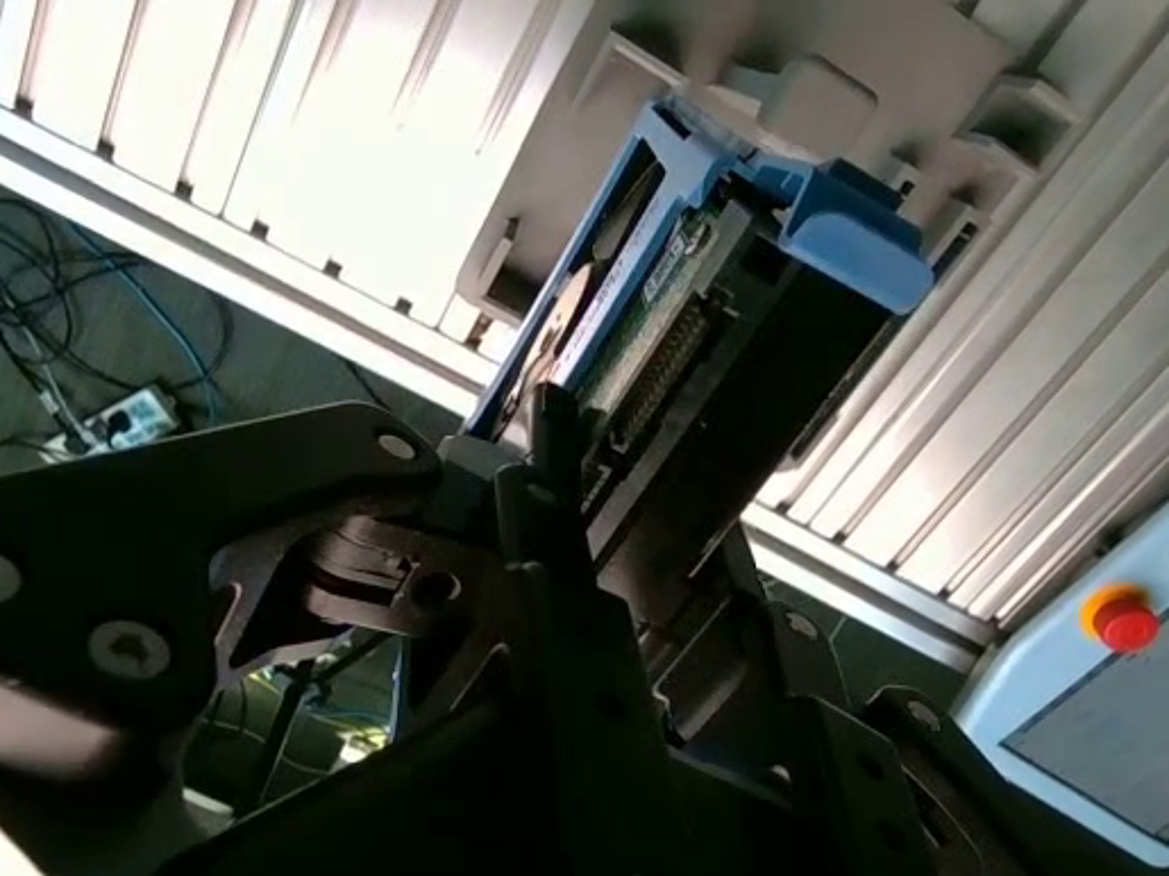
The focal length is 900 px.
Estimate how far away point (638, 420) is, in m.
0.13
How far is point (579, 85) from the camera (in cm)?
40.4
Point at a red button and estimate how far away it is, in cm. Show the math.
Location: (1124, 622)
Edge pixels: (1105, 603), (1147, 645)
Span in the image = √((1147 − 1105)² + (645 − 603)²) = 59 px
Physical span ≈ 3.1 cm
Distance = focal length × physical span / span in the image = 900 × 3.1 / 59 = 47.3 cm
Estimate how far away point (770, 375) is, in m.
0.12
